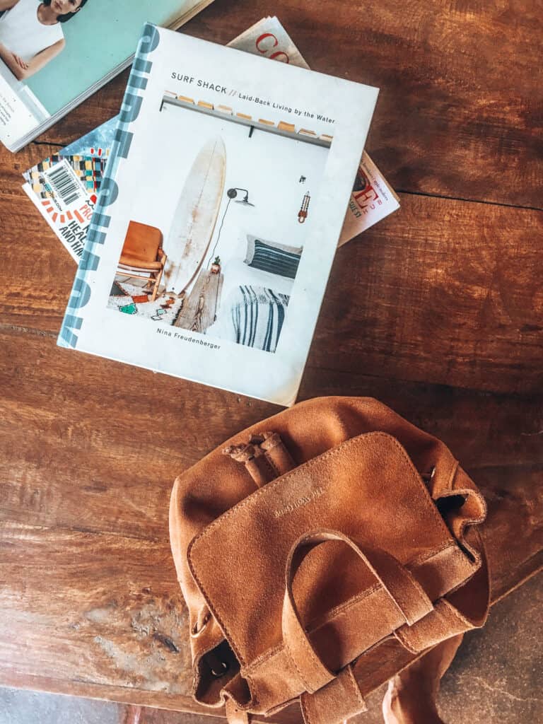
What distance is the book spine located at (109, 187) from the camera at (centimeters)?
Depth: 60.8 centimeters.
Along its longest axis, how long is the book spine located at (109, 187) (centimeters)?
26.0 centimeters, roughly.
